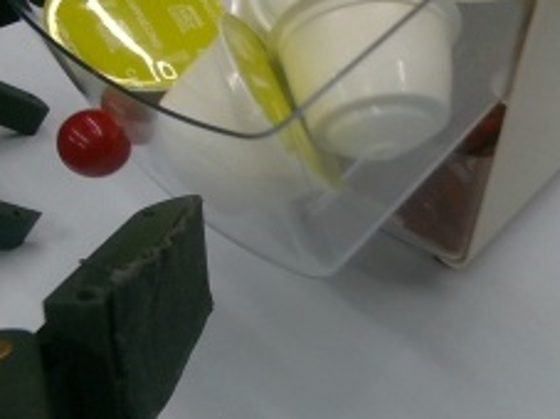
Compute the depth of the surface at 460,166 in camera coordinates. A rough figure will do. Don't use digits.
eighteen centimetres
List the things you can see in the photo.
A clear container holding white cups with yellow-green lids, a small shiny red round object, a light-colored box-like object with something reddish-brown inside, and dark gripper fingers over a pale surface.
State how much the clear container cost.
I can't tell the container's price from the photo.
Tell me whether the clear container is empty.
No, it isn't.
